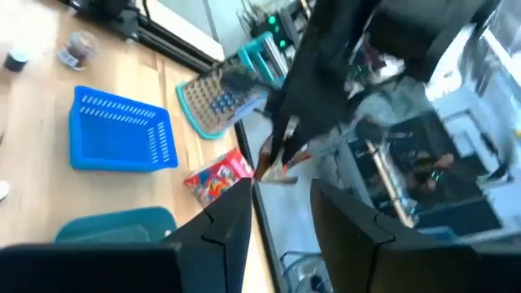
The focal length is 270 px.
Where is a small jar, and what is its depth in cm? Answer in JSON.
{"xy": [80, 50], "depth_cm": 40.0}
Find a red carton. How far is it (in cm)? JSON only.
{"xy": [210, 180], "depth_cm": 49.2}
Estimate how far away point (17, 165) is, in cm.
31.6
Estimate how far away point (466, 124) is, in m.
3.19
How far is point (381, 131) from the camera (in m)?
0.28
